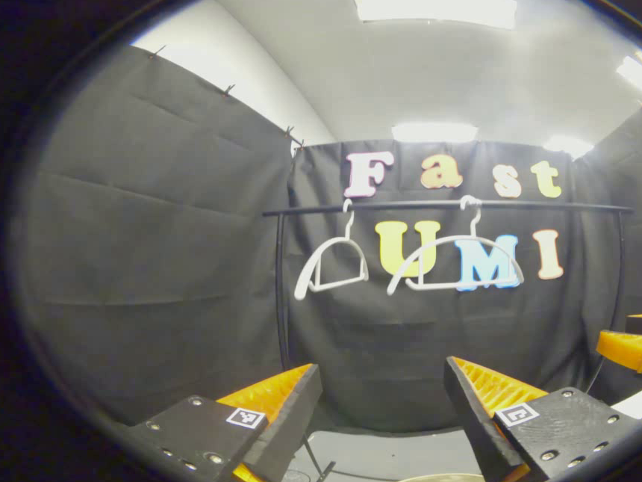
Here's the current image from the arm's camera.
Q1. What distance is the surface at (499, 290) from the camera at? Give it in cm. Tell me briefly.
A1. The camera is 86.2 cm from the surface at (499, 290).

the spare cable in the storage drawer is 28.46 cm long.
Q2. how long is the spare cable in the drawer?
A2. the spare cable is 28.46 cm long.

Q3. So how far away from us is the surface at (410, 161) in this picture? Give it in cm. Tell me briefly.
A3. Maybe 124.1 cm.

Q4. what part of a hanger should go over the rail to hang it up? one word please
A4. hook

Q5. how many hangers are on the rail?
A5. there are two hangers on the rail.

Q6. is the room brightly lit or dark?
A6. it's brightly lit, with lights on in the ceiling.

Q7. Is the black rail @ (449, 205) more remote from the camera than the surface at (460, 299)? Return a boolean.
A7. false

